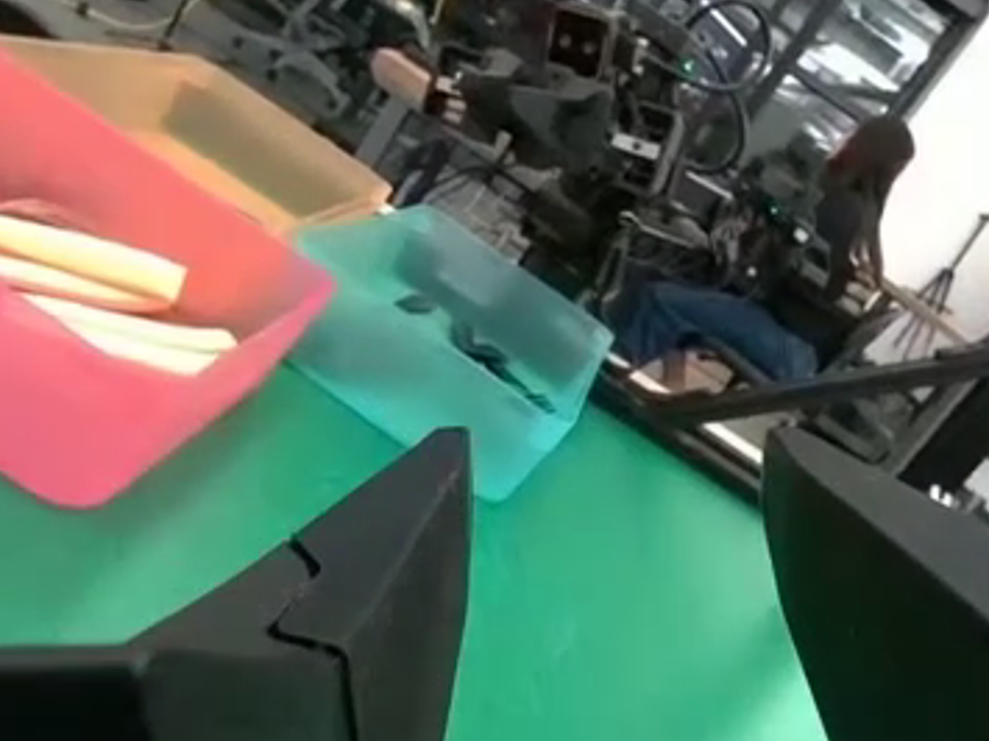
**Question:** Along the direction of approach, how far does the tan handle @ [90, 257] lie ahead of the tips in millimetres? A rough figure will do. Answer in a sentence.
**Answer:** It's 325 millimetres.

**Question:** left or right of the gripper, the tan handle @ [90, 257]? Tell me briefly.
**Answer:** Should be left.

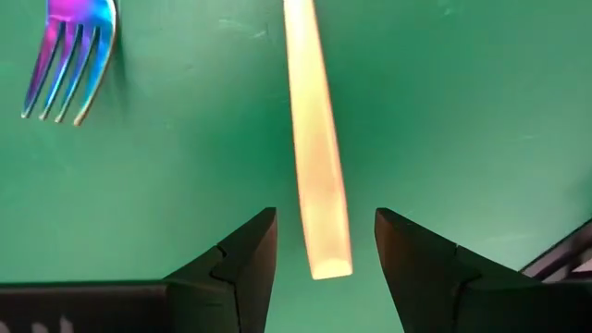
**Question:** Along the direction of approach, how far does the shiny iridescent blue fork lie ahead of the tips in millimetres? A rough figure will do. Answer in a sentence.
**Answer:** It's 21 millimetres.

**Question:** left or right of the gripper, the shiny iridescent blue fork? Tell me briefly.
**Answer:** Should be left.

